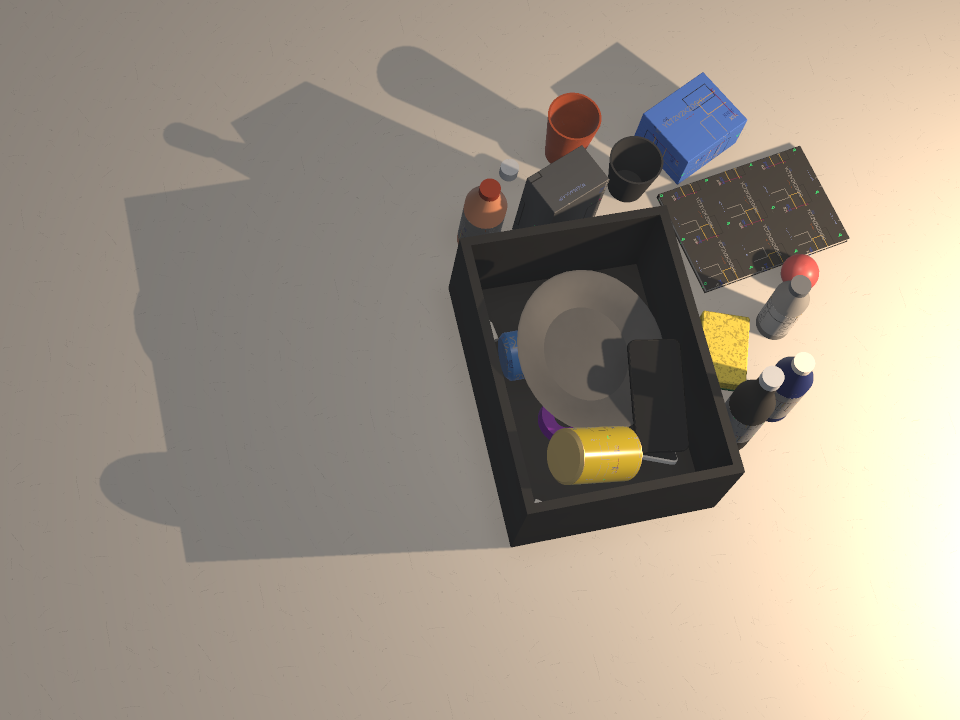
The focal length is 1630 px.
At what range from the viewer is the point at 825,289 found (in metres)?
2.46

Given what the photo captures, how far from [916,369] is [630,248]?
47.0 centimetres

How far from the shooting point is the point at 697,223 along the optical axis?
2.46 metres

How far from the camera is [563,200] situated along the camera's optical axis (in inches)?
89.72

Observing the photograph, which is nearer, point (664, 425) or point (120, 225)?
point (664, 425)

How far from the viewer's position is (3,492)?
7.253 ft

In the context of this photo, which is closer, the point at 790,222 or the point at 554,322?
the point at 554,322

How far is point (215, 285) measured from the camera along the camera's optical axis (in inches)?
92.68

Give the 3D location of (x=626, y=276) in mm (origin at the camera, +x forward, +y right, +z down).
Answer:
(2429, 219, -125)

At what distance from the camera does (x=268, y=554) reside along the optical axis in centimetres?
222.0

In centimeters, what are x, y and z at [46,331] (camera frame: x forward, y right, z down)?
(230.0, -61.3, -4.0)

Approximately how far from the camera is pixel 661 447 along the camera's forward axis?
2211mm

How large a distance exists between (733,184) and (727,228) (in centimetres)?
7.7

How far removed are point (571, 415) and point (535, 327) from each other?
0.13 m

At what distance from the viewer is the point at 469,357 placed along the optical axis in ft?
7.61

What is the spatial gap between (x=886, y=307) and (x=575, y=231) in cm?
52.8
